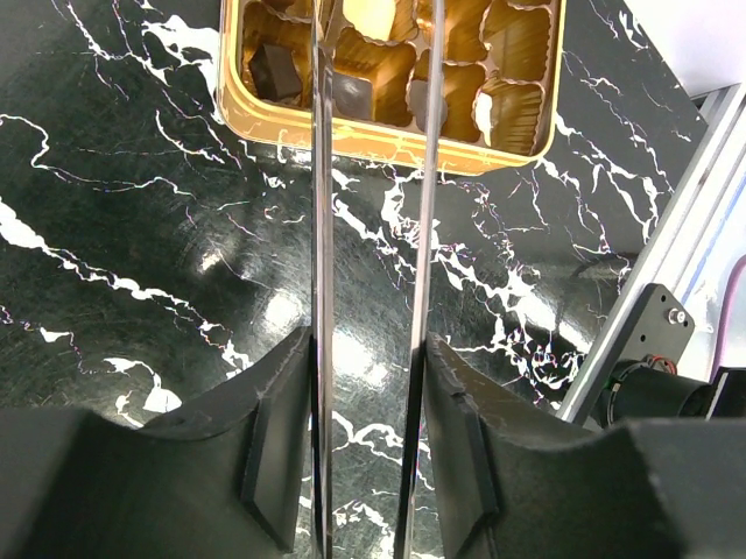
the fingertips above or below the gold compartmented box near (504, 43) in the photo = below
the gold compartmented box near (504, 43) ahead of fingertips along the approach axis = 8.4 in
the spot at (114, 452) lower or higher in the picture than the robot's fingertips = lower
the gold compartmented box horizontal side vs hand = right
